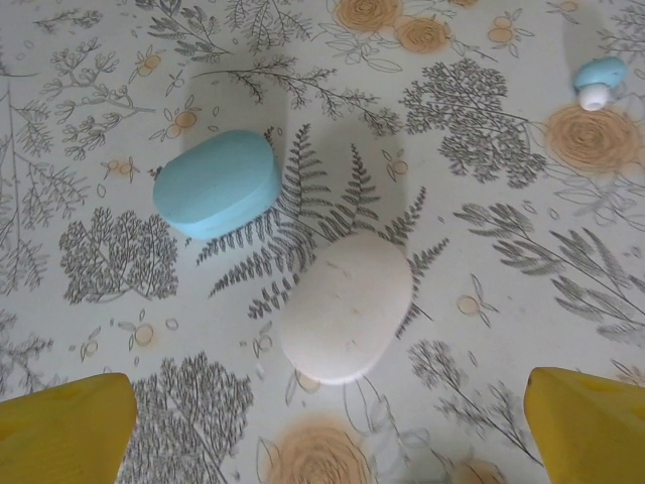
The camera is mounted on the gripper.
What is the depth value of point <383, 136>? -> Close to 20.3 cm.
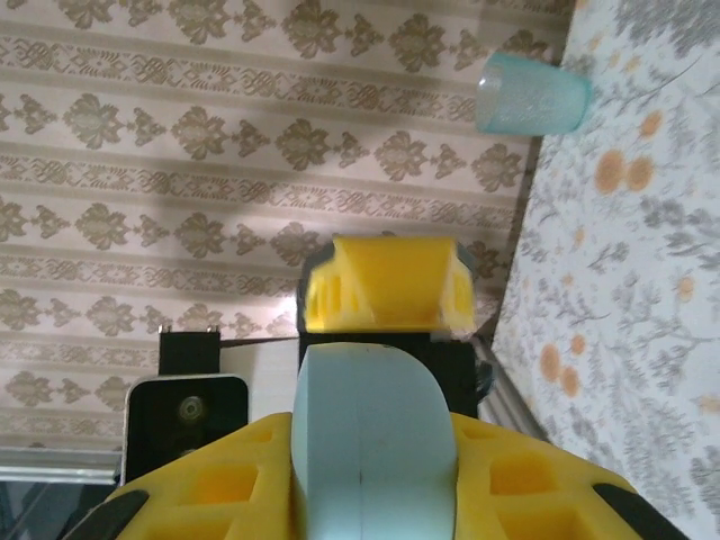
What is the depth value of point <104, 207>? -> Close to 60.7 cm.
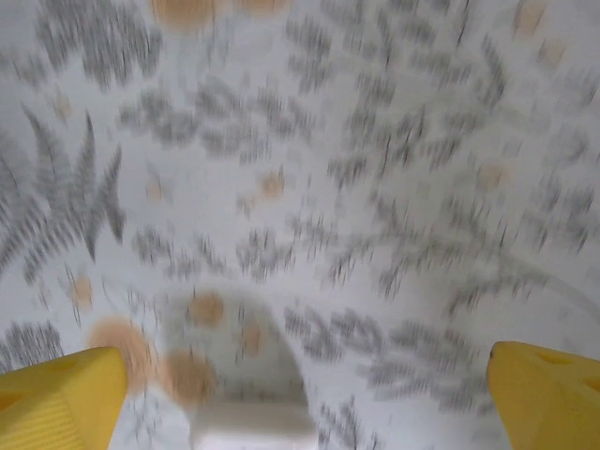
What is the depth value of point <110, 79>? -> Close to 19.4 cm.
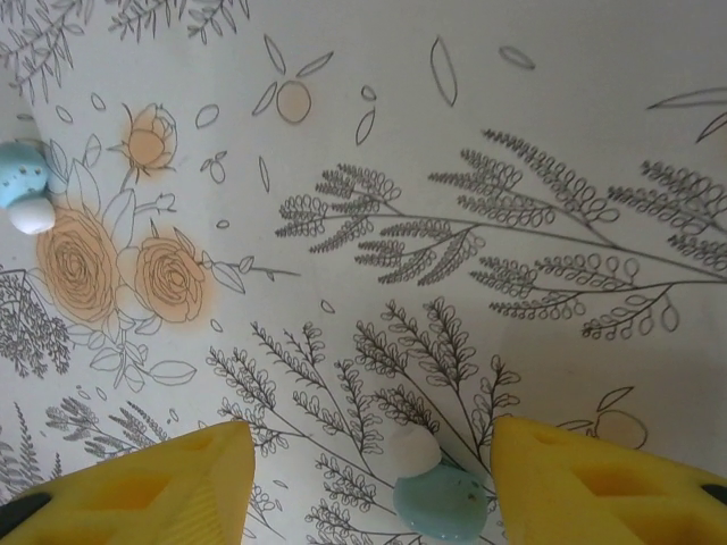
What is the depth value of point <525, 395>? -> Close to 9.6 cm.
